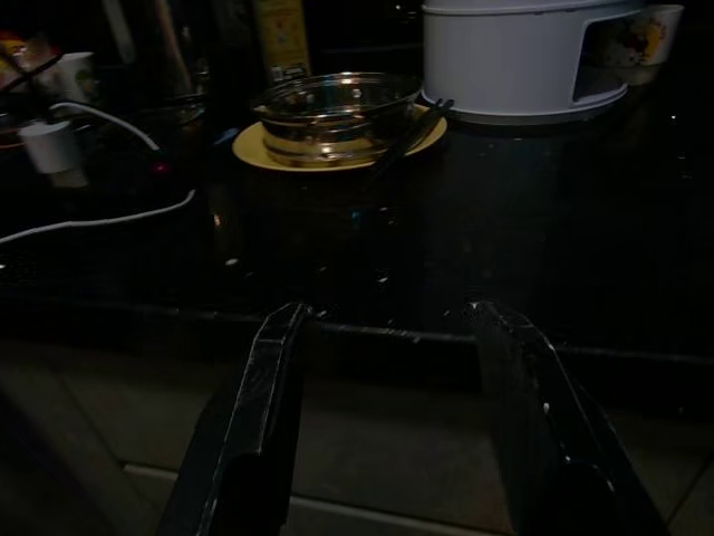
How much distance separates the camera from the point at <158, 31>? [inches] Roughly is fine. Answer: roughly 20 in
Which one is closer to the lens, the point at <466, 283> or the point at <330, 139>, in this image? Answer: the point at <466, 283>
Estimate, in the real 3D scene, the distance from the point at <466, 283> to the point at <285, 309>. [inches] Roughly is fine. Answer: roughly 7 in
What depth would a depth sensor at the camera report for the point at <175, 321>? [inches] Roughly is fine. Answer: roughly 11 in
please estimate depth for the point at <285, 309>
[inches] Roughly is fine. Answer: roughly 4 in
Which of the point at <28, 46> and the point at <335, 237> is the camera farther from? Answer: the point at <28, 46>
